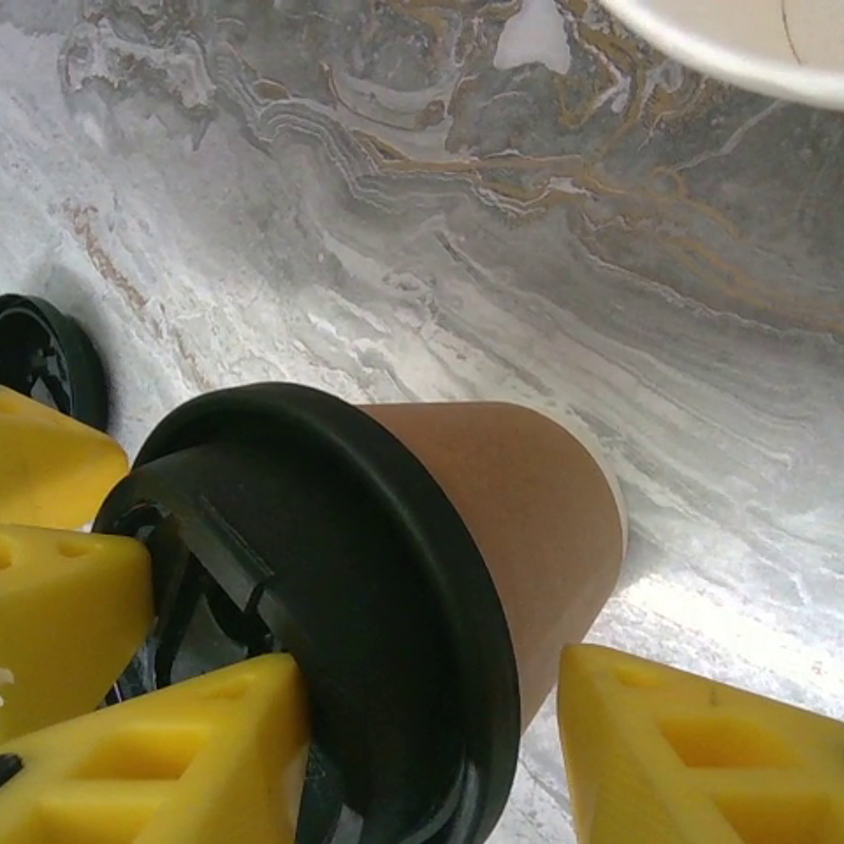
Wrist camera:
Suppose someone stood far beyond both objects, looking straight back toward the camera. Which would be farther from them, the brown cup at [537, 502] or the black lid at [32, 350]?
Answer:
the brown cup
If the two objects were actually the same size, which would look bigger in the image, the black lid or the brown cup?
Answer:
the brown cup
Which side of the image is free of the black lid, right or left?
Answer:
right
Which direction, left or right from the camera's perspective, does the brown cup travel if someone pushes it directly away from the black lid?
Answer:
right
